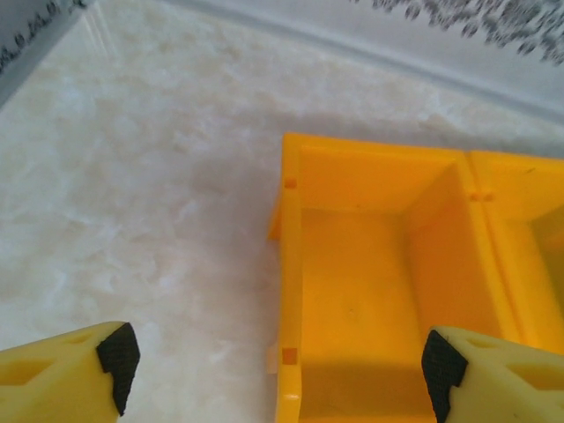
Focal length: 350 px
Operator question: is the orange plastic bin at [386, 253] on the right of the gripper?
Yes
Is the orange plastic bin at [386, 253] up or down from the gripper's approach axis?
Down
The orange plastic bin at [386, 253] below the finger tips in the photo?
No
